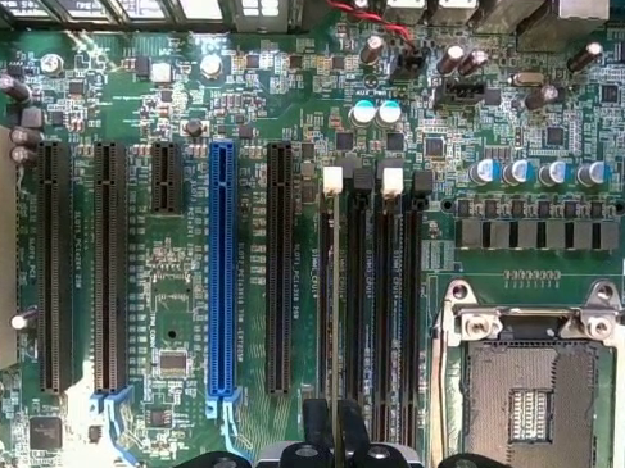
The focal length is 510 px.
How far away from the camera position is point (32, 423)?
0.588ft

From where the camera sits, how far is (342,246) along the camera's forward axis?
7.37 inches

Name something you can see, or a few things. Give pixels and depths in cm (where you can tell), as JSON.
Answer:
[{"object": "ram", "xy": [336, 332]}, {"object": "motherboard", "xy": [179, 319], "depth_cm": 18.5}]

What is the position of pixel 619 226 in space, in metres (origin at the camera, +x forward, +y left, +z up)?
(0.195, -0.116, 0.003)

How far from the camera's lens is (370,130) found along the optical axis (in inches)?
7.52

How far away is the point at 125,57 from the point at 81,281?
84 millimetres

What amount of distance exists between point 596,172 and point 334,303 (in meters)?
0.107

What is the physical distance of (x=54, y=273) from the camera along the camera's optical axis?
0.570ft

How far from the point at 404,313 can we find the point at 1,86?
163 mm

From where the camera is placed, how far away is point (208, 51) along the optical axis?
188 mm

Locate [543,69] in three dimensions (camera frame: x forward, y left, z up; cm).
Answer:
(19.6, -8.7, 6.2)

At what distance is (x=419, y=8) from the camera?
0.178 m

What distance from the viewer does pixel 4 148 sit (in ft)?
0.566

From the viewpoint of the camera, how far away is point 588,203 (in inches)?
7.66

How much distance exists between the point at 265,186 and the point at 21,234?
0.092 meters
